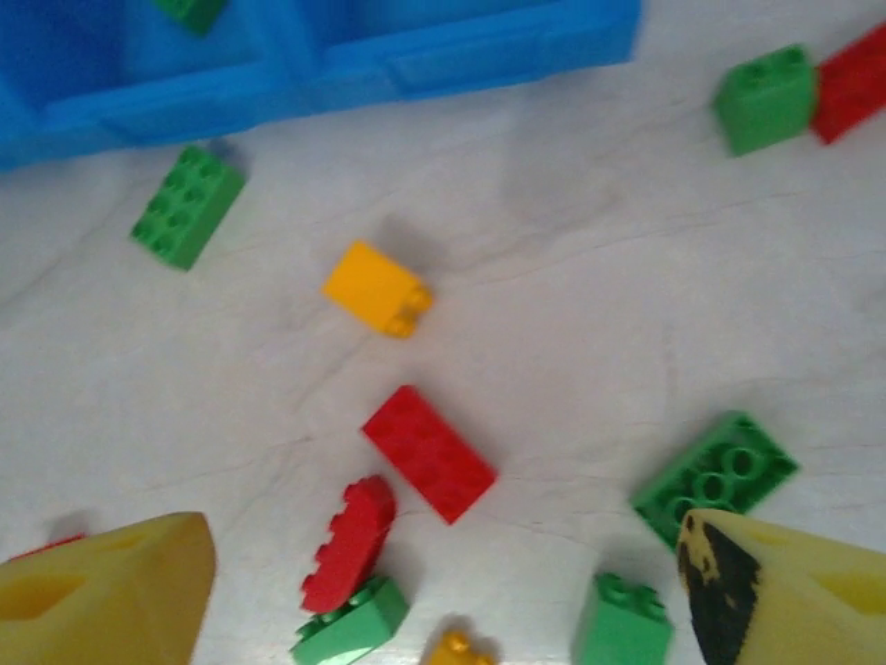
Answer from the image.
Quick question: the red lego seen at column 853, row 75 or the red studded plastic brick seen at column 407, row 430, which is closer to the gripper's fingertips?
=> red studded plastic brick
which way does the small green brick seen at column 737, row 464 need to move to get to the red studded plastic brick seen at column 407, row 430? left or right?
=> left
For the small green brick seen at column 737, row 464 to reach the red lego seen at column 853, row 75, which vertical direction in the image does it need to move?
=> up
